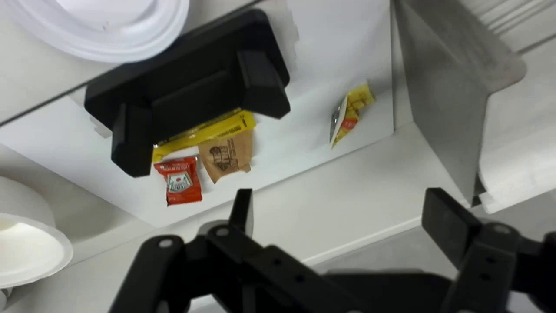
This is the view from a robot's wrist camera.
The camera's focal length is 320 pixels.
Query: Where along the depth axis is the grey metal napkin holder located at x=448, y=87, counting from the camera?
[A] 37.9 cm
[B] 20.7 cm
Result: [B]
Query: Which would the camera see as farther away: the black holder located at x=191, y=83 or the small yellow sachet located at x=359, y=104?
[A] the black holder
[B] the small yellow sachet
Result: [B]
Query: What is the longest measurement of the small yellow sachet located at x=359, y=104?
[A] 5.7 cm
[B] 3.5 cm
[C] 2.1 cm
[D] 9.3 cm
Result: [A]
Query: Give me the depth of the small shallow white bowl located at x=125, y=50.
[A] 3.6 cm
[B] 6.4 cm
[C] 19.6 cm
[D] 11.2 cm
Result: [C]
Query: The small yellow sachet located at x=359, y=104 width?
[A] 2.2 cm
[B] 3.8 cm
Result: [A]
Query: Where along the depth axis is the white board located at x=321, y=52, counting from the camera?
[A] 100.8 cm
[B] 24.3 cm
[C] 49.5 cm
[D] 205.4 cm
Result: [B]
